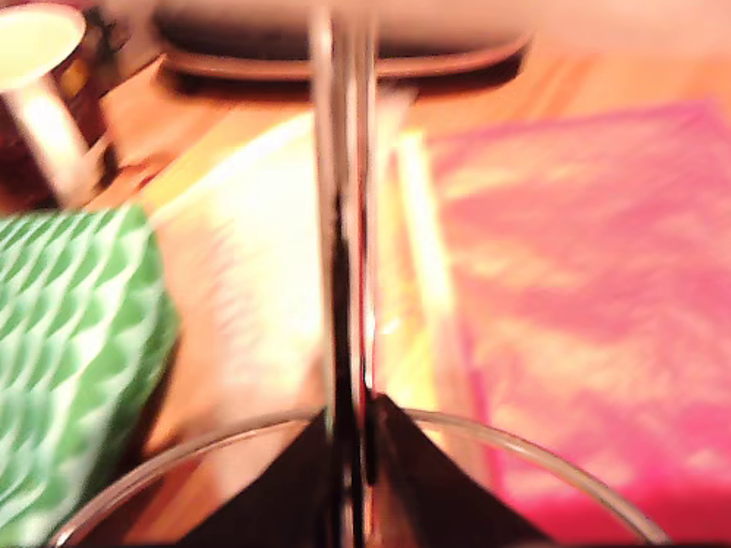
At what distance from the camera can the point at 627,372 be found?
0.855 feet

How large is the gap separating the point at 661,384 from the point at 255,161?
0.761 ft

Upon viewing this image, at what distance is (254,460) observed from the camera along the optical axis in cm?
24.8

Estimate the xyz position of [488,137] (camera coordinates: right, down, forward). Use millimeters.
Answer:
(68, -76, 369)

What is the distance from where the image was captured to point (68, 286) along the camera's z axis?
0.248 meters

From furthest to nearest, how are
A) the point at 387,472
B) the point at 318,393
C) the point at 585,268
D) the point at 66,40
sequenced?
1. the point at 66,40
2. the point at 585,268
3. the point at 318,393
4. the point at 387,472

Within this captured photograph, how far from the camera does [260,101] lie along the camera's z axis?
0.416 m

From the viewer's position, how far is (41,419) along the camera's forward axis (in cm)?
21.6

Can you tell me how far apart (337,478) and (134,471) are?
0.539 feet

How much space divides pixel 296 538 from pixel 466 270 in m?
0.231

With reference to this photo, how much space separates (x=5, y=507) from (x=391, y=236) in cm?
19.5

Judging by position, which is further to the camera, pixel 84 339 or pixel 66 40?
pixel 66 40

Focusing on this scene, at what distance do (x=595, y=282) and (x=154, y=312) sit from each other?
186 mm

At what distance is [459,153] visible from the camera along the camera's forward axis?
0.361 metres

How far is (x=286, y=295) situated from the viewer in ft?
0.988

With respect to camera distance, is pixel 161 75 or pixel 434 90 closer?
pixel 434 90

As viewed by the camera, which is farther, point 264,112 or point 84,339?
point 264,112

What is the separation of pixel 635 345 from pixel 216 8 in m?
0.313

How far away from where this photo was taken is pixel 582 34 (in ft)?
1.423

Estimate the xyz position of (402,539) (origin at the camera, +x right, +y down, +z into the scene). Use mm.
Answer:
(5, 38, 95)

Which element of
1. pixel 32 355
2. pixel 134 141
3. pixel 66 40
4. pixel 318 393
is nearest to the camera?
pixel 32 355

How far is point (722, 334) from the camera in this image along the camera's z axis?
26.9 centimetres

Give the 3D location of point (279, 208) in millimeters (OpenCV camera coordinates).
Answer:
(-45, -34, 342)
